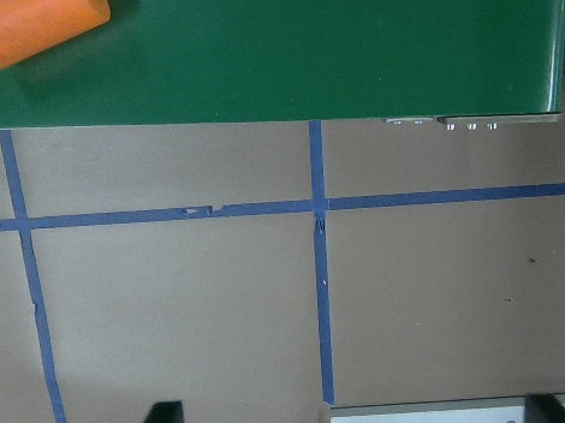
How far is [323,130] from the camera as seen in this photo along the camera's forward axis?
44.2 centimetres

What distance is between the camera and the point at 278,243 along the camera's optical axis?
0.47 m

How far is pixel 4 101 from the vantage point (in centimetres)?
38.0

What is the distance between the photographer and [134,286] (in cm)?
48.6

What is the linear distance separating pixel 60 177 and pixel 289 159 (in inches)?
7.32

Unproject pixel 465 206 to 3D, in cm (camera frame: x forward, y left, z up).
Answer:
(45.2, -15.0, 0.4)

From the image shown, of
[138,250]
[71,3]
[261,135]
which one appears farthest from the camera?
[138,250]

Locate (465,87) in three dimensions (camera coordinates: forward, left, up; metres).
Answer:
(0.359, -0.119, 0.081)

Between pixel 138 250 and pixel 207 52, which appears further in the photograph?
pixel 138 250

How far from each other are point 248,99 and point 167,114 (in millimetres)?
55

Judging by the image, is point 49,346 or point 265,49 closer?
point 265,49

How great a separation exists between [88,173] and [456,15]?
0.30 meters

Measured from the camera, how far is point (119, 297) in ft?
1.60

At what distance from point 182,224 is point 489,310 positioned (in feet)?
0.90

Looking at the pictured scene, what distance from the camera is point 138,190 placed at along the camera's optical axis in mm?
463

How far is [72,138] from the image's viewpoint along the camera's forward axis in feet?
1.49

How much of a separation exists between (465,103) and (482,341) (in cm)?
22.9

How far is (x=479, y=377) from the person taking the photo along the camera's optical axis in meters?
0.49

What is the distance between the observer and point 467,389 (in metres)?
0.50

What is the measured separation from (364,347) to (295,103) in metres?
0.24

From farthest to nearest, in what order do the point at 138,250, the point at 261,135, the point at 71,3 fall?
the point at 138,250 > the point at 261,135 > the point at 71,3

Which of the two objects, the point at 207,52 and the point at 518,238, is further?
the point at 518,238

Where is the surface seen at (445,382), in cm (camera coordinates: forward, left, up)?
(49.7, -14.6, -15.4)
